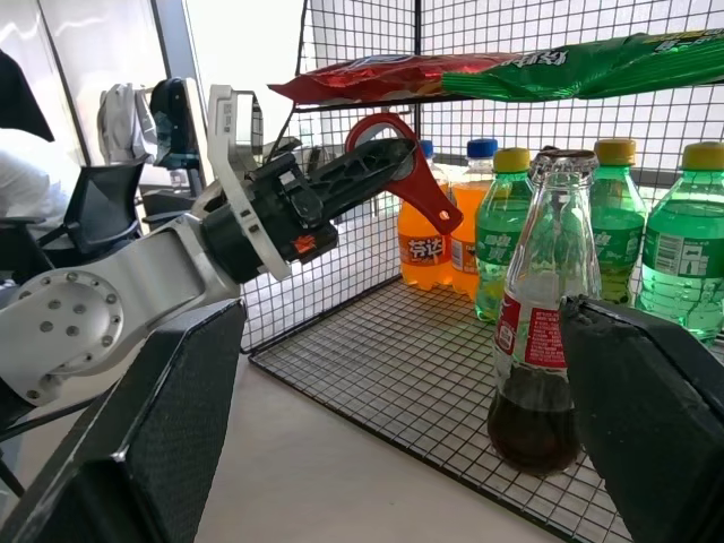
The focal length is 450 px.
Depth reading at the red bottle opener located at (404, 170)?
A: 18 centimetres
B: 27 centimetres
B

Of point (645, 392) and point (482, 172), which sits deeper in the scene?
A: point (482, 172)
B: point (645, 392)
A

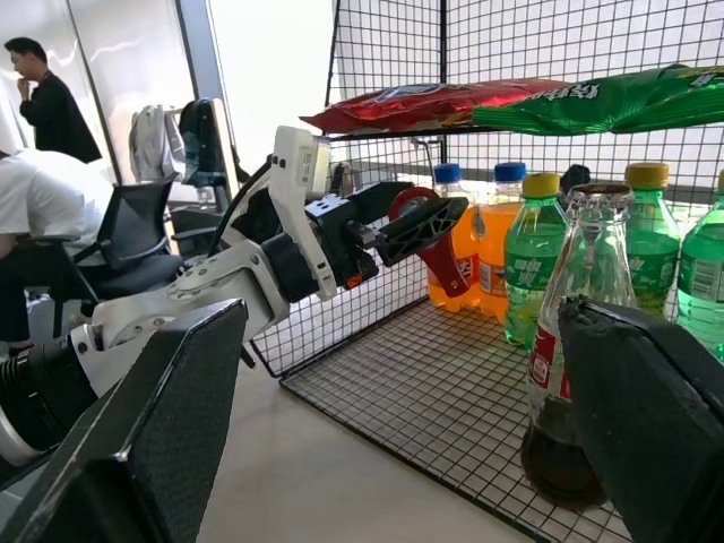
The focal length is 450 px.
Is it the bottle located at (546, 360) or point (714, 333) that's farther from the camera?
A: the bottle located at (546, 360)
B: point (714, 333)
B

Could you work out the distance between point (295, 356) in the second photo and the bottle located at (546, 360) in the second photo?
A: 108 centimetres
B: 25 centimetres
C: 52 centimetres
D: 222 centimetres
B

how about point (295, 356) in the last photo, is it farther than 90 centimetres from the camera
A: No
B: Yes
A

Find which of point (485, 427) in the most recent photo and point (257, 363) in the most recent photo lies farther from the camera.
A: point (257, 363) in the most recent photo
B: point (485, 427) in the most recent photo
A

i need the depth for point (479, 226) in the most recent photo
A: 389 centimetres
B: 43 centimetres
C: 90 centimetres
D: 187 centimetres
B

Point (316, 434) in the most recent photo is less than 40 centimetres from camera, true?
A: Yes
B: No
A

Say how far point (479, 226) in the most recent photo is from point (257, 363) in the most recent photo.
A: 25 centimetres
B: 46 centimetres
A

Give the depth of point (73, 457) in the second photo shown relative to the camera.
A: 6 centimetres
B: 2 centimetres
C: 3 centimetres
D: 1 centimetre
A

